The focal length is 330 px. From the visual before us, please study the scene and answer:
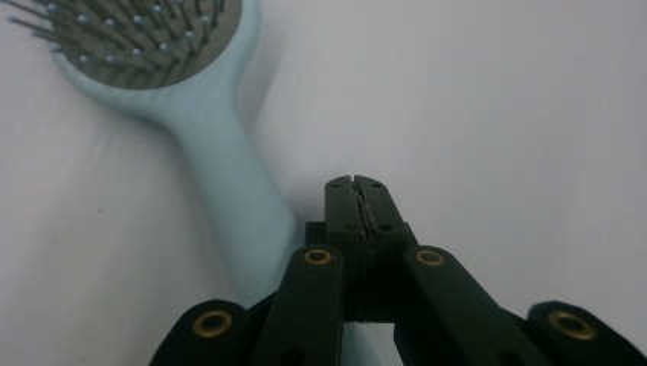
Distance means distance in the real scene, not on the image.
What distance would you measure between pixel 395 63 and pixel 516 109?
0.053m

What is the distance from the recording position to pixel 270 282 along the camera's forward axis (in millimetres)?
80

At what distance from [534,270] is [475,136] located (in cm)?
5.4

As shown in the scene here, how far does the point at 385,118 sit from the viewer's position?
12.9cm

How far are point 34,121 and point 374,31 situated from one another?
0.134 meters

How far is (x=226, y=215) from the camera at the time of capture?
8.3cm

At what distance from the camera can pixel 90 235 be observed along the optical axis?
11.2cm

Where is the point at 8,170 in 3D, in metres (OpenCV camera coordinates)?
(-0.110, -0.005, 0.115)

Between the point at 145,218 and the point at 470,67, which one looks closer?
the point at 145,218

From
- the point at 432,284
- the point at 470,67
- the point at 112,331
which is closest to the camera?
the point at 432,284

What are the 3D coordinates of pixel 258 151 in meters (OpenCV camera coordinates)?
(-0.024, -0.012, 0.123)

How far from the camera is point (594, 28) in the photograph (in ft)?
0.480

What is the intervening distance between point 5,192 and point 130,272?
0.171ft

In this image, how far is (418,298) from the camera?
6.1cm

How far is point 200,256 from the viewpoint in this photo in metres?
0.113

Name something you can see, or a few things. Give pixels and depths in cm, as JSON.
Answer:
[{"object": "brush handle", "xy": [229, 183], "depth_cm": 8.5}]

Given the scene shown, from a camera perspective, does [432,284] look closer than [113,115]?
Yes

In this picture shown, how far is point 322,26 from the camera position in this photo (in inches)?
5.37
